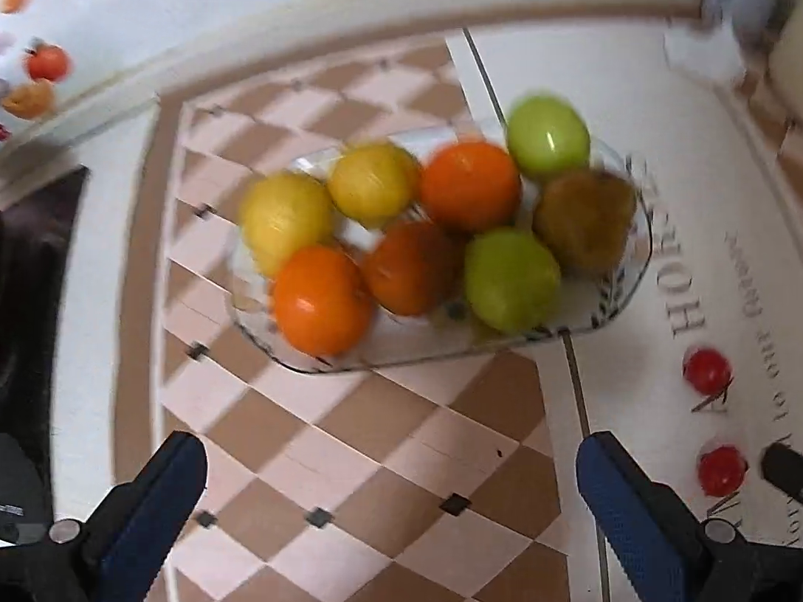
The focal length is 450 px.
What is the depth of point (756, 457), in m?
0.21
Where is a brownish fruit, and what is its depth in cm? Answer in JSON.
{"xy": [584, 212], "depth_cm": 22.1}
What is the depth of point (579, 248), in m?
0.23
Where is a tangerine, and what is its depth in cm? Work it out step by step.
Position in the image: (321, 305)
Endpoints: (296, 252), (345, 351)
Apparent span = √((345 - 296)² + (351 - 252)²) = 110 px
Actual span ≈ 6.1 cm
Distance from the camera = focal length × actual span / apparent span = 450 × 6.1 / 110 = 25.0 cm
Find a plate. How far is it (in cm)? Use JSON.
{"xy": [588, 305], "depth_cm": 25.1}
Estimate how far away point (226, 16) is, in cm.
36.2
